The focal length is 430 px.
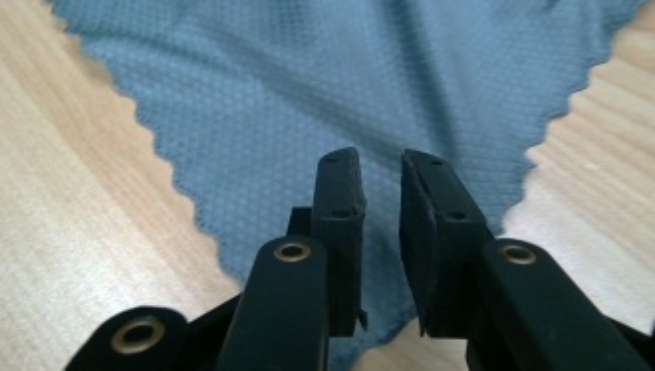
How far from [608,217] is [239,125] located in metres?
0.111

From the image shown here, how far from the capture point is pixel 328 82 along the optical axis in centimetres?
12.8

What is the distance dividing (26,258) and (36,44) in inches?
2.92

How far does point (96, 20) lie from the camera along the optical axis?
0.148 m

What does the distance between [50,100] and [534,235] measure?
6.03 inches

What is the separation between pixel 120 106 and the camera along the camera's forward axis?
0.450ft

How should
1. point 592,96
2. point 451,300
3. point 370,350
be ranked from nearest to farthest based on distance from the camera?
point 451,300, point 370,350, point 592,96

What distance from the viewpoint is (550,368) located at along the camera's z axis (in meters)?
0.049

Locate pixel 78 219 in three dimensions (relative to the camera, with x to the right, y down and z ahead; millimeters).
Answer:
(-70, 9, 124)

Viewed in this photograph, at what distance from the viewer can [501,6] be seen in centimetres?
14.7

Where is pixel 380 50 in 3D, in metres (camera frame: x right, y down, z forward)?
(0.018, -0.045, 0.141)

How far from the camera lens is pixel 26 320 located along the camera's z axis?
0.115 m

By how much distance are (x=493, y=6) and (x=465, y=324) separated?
0.117m

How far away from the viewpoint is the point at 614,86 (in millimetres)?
135

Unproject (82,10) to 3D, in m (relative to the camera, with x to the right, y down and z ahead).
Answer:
(-0.085, -0.061, 0.150)

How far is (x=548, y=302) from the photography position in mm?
59

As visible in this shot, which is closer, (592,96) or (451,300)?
(451,300)

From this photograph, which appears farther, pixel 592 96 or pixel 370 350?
pixel 592 96

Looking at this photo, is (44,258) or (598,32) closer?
(44,258)

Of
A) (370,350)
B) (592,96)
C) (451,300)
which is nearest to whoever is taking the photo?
(451,300)

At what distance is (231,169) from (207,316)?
6.6cm

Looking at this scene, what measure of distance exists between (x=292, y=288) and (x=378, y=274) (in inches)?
1.64

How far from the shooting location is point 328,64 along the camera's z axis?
0.449 feet
